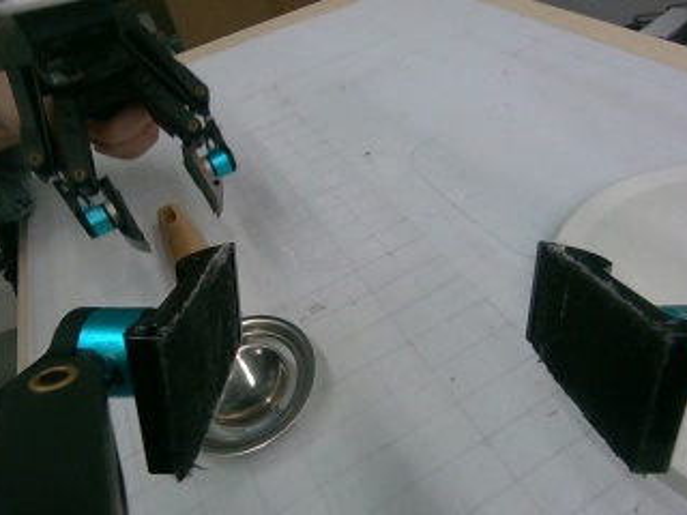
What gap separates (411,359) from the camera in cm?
22.9

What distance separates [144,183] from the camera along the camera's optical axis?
0.38 metres

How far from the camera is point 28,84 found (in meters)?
0.24

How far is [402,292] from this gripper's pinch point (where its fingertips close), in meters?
0.15

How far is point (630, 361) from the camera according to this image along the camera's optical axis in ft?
0.24

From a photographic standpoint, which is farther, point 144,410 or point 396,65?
point 396,65

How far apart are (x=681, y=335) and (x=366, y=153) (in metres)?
0.31

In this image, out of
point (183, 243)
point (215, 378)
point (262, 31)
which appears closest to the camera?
point (215, 378)

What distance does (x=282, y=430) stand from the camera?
0.20 m

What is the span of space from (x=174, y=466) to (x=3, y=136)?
353 millimetres

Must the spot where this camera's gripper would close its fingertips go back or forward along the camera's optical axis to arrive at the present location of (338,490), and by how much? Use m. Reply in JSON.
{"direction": "forward", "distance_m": 0.081}

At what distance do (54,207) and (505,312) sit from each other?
1.184ft

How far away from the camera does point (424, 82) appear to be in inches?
16.47

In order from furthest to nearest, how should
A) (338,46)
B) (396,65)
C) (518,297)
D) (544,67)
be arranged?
1. (338,46)
2. (396,65)
3. (544,67)
4. (518,297)

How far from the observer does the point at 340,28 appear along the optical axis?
54.0 centimetres

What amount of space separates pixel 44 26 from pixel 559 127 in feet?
1.05

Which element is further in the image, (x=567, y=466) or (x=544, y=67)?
(x=544, y=67)

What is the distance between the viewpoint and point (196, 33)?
5.756 feet

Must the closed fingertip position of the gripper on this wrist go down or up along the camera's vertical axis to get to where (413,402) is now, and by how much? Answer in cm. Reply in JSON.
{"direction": "down", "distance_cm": 5.8}

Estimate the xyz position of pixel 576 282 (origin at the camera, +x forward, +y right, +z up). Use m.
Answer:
(0.088, 0.044, -0.005)

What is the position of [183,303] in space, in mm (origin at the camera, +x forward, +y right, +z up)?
(78, -27, -8)

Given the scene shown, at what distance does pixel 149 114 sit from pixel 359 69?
0.25 metres

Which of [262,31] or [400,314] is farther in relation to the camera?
[262,31]

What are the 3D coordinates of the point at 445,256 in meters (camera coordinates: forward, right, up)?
(0.271, 0.059, 0.001)

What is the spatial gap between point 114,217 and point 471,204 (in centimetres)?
20.7

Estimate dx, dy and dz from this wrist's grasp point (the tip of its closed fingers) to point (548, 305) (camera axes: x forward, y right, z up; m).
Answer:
(-0.012, 0.036, -0.002)

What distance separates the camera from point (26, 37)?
0.720 feet
